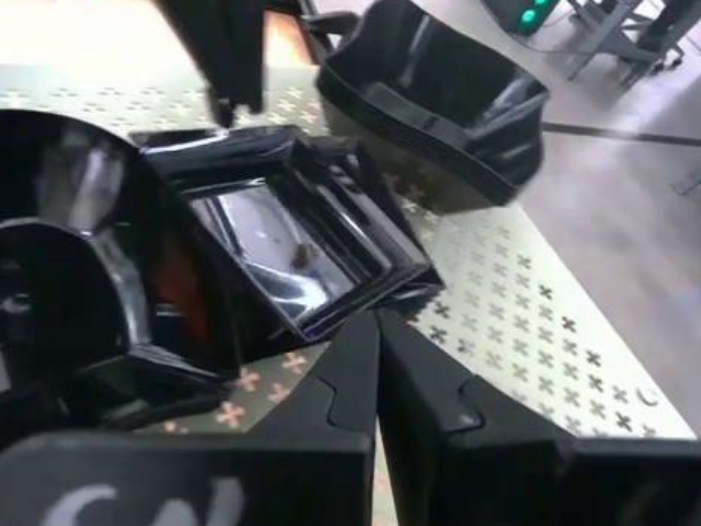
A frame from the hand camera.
- lens-to-surface at (483, 202) distance: 20.6 centimeters.
- depth to the surface at (157, 246): 12.6 centimeters.
- front-most of the surface at (324, 21), the surface at (573, 412): The surface at (573, 412).
